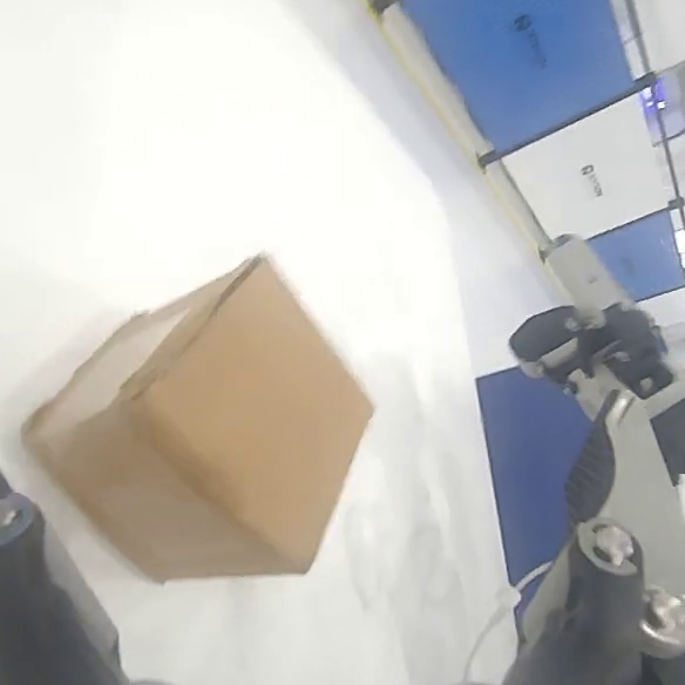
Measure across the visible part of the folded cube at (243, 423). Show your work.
Physical span ≈ 10.9 cm
Opposite edges: (107, 540), (332, 347)
Apparent span = √((332 - 107)² + (540 - 347)²) = 296 px
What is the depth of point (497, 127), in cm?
374.5
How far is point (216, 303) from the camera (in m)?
0.182
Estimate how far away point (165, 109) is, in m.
0.315
